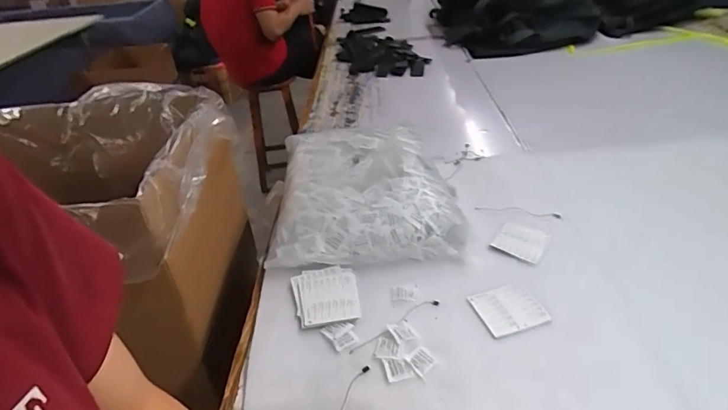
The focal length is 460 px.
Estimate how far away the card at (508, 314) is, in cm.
72.3
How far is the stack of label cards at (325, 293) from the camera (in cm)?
75.8
